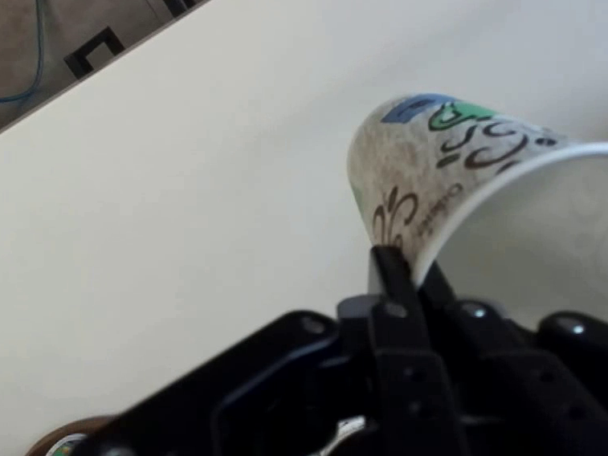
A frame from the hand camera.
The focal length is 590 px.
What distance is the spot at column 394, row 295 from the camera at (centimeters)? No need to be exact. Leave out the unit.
14
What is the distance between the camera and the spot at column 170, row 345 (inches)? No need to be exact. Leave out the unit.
22
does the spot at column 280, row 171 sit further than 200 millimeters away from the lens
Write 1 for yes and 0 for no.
1
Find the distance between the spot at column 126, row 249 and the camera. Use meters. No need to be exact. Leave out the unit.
0.52
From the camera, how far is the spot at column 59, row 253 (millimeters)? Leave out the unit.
509
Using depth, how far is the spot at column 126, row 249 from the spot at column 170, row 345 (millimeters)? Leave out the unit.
111
